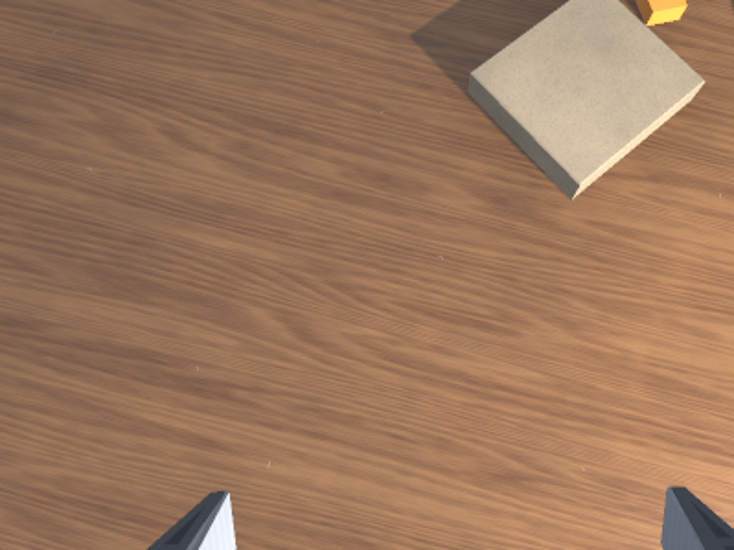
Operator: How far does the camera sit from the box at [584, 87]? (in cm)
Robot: 30.7 cm
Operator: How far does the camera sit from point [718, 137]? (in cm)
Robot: 31.5 cm
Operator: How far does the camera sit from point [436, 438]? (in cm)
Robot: 28.9 cm
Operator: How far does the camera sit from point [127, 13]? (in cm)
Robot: 36.8 cm
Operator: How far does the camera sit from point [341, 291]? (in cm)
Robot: 31.2 cm
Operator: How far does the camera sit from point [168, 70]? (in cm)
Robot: 35.5 cm
